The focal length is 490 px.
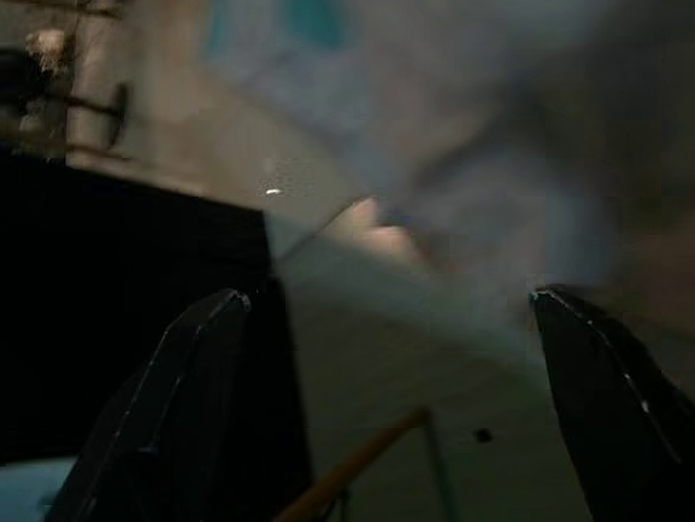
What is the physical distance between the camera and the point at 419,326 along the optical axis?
800mm

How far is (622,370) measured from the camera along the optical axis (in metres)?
0.077

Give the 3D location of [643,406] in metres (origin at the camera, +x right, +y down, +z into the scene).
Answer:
(0.043, 0.021, 0.071)

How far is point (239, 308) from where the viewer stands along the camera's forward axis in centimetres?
10.5

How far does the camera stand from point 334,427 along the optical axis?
2.785 ft

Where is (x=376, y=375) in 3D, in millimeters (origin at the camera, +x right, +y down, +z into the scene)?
(48, 193, 832)

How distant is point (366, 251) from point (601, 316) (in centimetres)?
78.5

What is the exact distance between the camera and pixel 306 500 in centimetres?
48.3

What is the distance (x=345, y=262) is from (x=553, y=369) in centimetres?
80.7

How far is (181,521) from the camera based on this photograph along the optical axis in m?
0.072

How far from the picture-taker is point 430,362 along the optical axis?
0.787 metres

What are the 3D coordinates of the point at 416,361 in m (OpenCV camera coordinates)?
(0.111, 0.162, 0.798)

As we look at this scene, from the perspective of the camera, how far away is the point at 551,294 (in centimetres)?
10.6

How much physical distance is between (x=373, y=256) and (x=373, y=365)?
0.188 meters

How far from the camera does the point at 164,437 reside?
0.069m

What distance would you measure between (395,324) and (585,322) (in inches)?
29.12

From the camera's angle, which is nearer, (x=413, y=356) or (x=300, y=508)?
(x=300, y=508)
